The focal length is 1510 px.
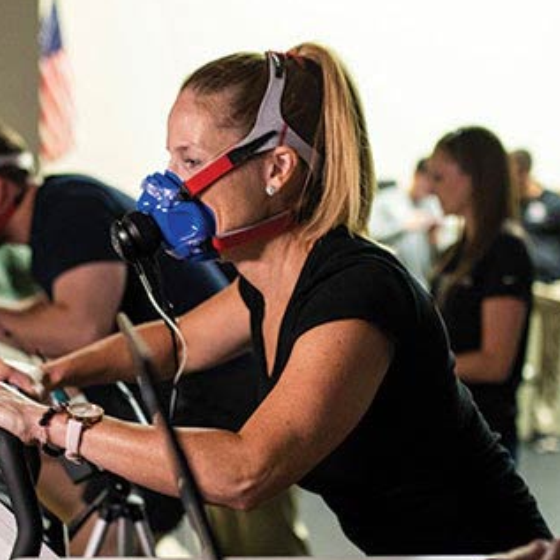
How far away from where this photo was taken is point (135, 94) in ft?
31.6

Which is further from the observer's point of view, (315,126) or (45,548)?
(315,126)

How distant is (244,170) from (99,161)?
7541 mm

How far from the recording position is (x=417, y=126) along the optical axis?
10590 millimetres

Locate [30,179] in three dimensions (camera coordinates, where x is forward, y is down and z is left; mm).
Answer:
(4048, -265, 657)

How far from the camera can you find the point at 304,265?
2.02 m

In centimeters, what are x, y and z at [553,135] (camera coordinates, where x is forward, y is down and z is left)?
(1086, -104, -197)

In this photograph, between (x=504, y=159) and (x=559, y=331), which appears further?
(x=559, y=331)

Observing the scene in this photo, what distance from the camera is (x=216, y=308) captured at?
2.65 meters

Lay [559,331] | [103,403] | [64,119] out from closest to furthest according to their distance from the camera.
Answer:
[103,403] < [64,119] < [559,331]

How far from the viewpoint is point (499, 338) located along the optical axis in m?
3.90

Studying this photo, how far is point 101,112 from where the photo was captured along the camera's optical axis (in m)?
9.57

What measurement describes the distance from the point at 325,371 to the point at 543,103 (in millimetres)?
9352

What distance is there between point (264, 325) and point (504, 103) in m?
8.86

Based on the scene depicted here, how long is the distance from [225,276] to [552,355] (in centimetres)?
601

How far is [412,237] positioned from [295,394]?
747cm

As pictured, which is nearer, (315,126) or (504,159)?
(315,126)

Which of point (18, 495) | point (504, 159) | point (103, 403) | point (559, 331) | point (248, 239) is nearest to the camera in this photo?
point (18, 495)

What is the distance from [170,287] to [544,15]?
8126 millimetres

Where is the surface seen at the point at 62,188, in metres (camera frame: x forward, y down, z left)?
(3.59, -0.21, 0.51)

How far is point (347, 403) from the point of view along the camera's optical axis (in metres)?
1.79

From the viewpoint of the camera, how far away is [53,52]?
768 cm

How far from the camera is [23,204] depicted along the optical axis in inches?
157
